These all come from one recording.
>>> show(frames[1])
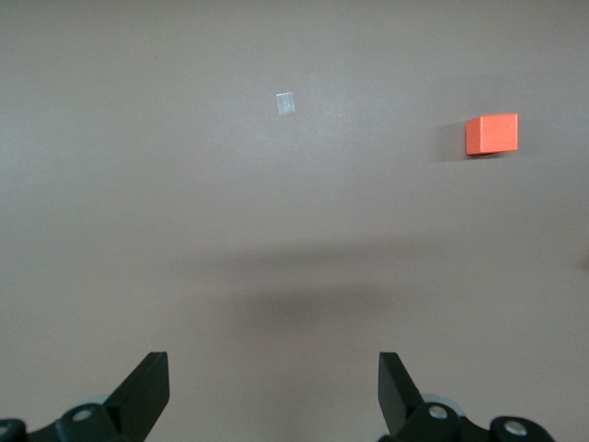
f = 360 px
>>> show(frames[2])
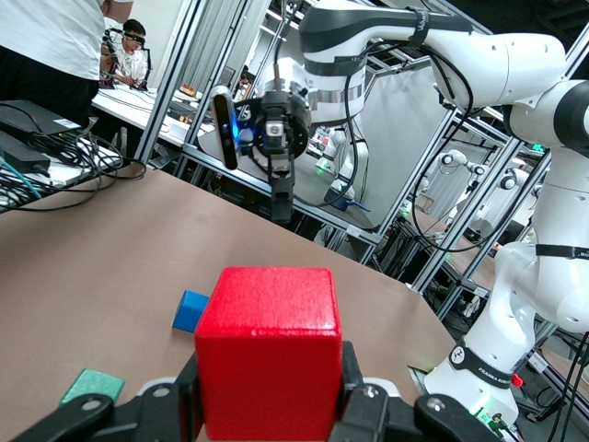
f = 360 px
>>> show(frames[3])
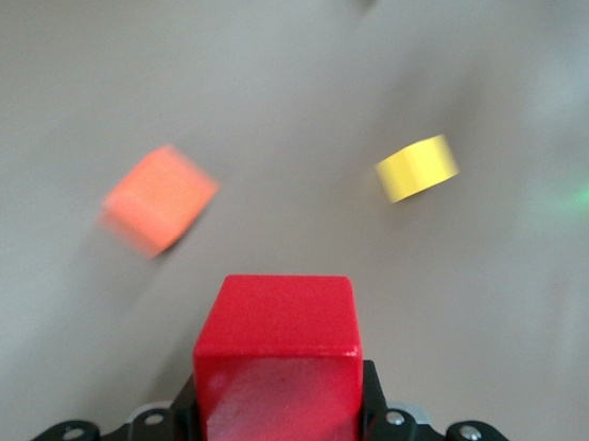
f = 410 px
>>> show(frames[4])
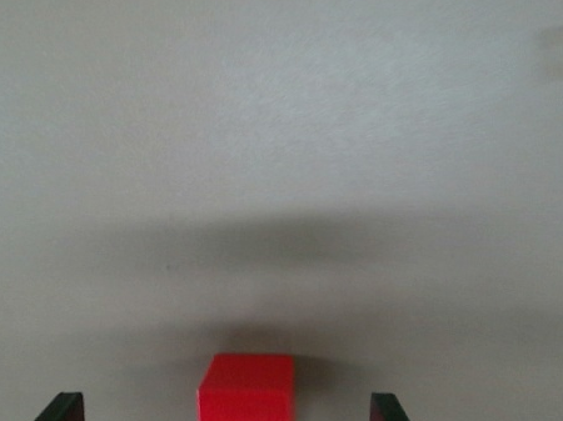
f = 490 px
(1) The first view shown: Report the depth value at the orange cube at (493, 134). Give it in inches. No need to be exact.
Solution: 19
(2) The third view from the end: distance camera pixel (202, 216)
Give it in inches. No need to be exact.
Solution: 45
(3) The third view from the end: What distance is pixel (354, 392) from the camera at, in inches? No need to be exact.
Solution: 5
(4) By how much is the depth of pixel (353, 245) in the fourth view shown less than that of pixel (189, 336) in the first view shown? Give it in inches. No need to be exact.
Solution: 11
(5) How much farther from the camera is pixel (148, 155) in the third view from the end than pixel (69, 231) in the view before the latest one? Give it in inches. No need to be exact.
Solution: 40
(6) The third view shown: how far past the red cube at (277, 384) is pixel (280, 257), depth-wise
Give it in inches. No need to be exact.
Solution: 10
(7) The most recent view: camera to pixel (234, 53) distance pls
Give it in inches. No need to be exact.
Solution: 11
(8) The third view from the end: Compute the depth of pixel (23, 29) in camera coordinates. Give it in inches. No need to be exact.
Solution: 46
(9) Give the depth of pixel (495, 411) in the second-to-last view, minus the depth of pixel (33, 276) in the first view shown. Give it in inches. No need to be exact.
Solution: -5
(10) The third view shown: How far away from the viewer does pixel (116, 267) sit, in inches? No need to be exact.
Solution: 12
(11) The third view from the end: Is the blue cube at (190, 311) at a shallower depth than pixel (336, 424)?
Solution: No.
